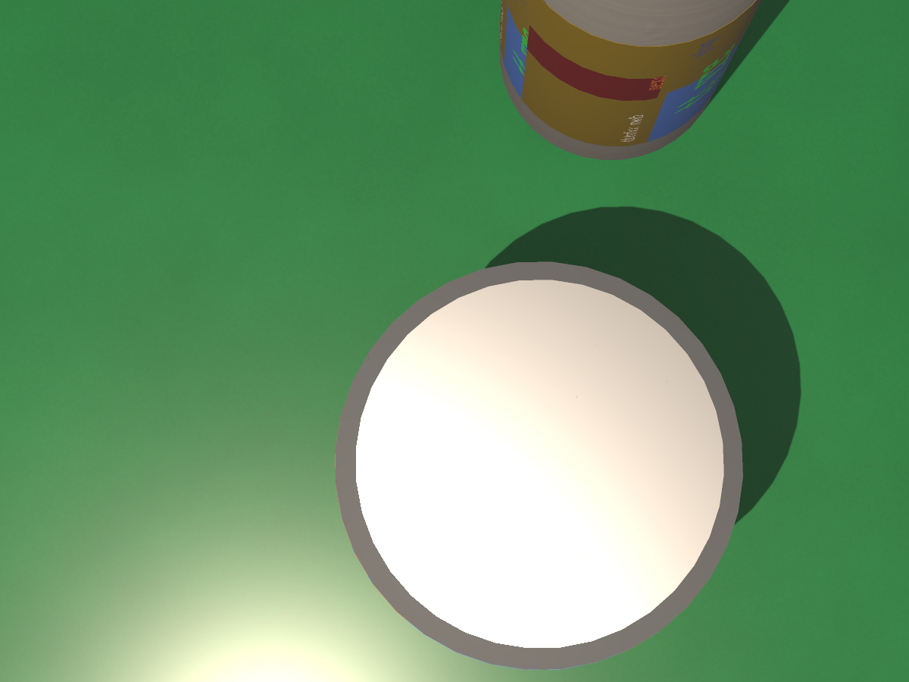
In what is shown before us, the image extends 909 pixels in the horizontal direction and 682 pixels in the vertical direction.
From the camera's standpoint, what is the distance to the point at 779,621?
1.392ft

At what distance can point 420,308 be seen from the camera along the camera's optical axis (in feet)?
1.07

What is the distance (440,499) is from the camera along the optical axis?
319 mm

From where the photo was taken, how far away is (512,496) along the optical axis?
1.047ft

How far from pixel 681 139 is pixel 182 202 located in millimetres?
124

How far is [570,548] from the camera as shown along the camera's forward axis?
31.8 centimetres

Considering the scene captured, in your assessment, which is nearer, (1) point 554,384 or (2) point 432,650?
(1) point 554,384

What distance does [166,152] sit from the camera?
44.0cm

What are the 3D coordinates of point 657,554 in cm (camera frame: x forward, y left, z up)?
(31.7, -3.6, -3.8)

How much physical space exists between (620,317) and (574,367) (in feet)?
0.04

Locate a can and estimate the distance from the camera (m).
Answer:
[538,465], 0.320 m

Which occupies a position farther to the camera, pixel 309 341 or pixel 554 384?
pixel 309 341

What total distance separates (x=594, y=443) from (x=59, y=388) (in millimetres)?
165

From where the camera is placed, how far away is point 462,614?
0.32m

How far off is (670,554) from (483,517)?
0.03 m

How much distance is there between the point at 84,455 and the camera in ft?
1.41

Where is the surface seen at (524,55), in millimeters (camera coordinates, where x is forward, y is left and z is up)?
(390, -15, 62)

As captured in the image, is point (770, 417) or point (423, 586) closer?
point (423, 586)
